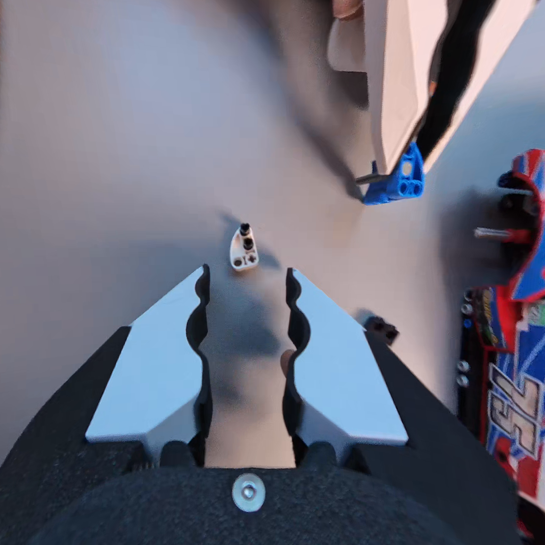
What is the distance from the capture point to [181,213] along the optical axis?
16.3cm

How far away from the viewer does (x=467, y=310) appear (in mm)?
165

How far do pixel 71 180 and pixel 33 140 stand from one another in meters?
0.033

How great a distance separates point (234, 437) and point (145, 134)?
18.3 cm

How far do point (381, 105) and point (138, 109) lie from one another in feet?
0.444

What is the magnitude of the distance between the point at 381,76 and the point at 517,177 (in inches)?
4.02

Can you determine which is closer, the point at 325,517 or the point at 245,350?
the point at 325,517

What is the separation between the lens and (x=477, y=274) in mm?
174

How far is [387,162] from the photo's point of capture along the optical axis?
5.19 inches

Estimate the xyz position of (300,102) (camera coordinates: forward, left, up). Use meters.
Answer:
(0.179, -0.016, 0.100)

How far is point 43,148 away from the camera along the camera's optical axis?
161 mm

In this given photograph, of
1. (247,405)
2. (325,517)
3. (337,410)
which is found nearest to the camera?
(325,517)

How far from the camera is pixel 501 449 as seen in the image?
0.140 metres

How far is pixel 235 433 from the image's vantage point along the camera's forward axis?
148mm

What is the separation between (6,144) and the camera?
15.9 centimetres

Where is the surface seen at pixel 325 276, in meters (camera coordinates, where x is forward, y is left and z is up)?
(0.166, -0.030, -0.003)

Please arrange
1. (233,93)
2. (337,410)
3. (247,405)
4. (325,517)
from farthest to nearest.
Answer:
(233,93)
(247,405)
(337,410)
(325,517)

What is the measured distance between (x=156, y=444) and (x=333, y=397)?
44mm

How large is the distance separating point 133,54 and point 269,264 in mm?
150

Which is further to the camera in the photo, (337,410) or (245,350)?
(245,350)

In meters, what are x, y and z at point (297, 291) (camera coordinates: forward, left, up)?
(0.117, -0.010, -0.009)

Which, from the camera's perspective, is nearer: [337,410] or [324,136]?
[337,410]

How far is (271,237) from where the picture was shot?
0.545 ft
